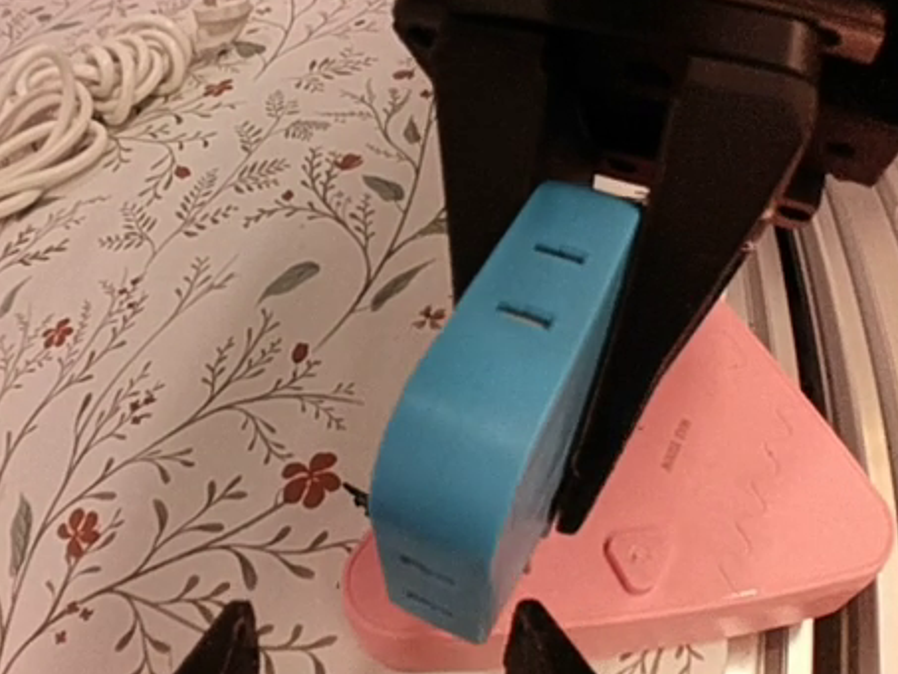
**A list sorted from nearest to farthest from the camera puts the blue socket block seen at x=474, y=452 before the plug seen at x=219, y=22. Is that order wrong or correct?
A: wrong
B: correct**
B

**After mirroring the image left-to-right, on which side of the gripper, left or right, would the plug sit?
A: right
B: left**
A

**If the plug is to end up where the blue socket block seen at x=474, y=452 is now, must it go left or right in the camera view?
A: right
B: left**
A

**A time-of-flight sensor at the camera times light round trips. Which gives the shorter round trip: the blue socket block seen at x=474, y=452 or the plug?
A: the blue socket block
B: the plug**
A

